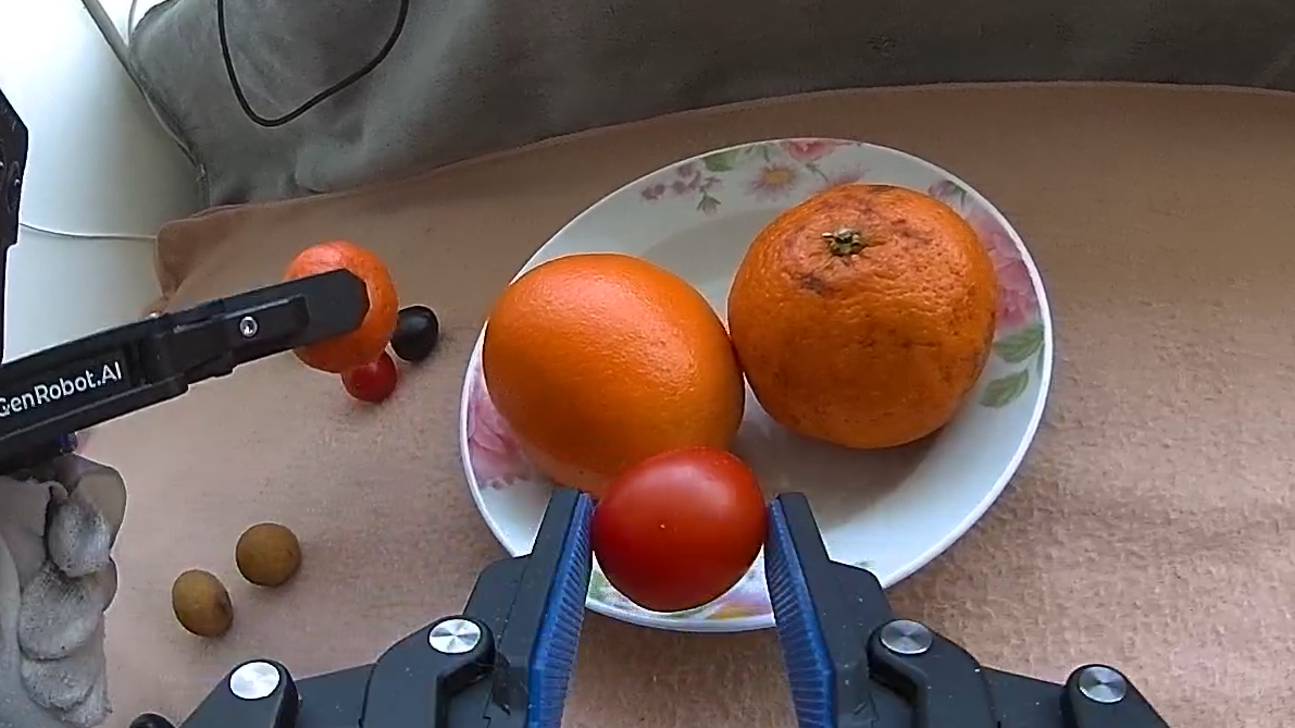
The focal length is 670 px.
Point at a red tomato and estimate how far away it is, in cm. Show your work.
Location: (681, 525)
Edge pixels: (602, 568), (759, 489)
Size in the image = √((759 − 602)² + (568 − 489)²) = 176 px
Physical size ≈ 3.1 cm
Depth = focal length × physical size / size in the image = 670 × 3.1 / 176 = 11.8 cm
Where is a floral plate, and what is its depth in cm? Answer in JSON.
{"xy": [893, 509], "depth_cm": 15.4}
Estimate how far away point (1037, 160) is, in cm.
23.2
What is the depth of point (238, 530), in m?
0.25
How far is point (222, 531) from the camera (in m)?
0.25
